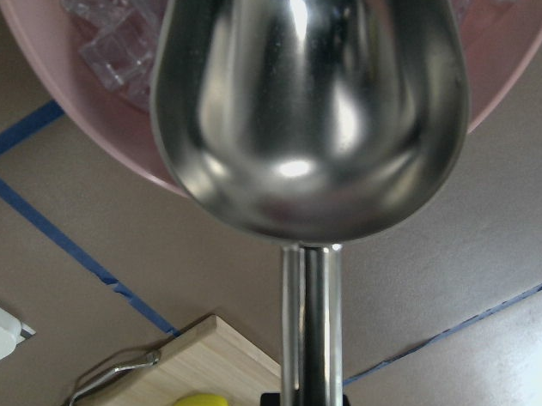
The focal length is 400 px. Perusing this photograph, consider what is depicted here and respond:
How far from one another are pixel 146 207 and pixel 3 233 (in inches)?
3.80

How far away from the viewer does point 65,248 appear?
28.4cm

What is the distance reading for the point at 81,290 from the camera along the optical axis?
30.7cm

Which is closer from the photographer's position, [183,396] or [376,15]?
[376,15]

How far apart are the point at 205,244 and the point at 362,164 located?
0.187 metres

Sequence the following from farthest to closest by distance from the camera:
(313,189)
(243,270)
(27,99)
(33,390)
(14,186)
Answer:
1. (33,390)
2. (243,270)
3. (14,186)
4. (27,99)
5. (313,189)

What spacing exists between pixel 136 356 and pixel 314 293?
0.306 m

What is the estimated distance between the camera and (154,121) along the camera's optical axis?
138 millimetres

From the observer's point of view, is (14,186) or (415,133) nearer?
(415,133)

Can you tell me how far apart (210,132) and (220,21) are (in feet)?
0.136

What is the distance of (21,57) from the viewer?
21.3cm

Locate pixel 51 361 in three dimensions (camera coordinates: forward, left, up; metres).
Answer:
(0.343, 0.190, -0.138)

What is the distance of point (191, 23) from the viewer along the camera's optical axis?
0.464 ft

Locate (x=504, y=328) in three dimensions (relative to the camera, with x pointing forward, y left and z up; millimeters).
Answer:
(450, -265, -142)

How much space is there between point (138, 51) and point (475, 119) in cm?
15.0

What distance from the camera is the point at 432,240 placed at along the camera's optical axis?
0.351 meters

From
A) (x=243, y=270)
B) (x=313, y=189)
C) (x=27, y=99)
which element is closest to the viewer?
(x=313, y=189)

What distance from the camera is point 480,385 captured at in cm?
51.4

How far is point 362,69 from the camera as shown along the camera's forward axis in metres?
0.149

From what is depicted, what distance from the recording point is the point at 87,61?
15.8cm

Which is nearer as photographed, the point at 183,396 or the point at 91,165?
the point at 91,165

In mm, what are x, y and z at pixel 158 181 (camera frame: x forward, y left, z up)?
(163, 46, 9)

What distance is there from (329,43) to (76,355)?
335 mm
